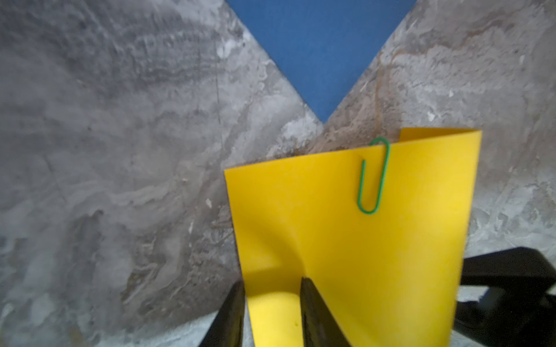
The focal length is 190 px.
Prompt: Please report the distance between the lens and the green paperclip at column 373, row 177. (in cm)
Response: 9 centimeters

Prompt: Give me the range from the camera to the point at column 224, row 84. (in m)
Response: 0.07 meters

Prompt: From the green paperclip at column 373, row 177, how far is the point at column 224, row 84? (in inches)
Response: 3 inches

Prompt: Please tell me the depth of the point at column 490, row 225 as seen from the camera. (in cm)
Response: 18 centimeters

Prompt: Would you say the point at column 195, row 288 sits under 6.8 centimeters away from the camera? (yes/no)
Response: no

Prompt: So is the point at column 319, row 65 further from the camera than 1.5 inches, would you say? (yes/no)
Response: yes

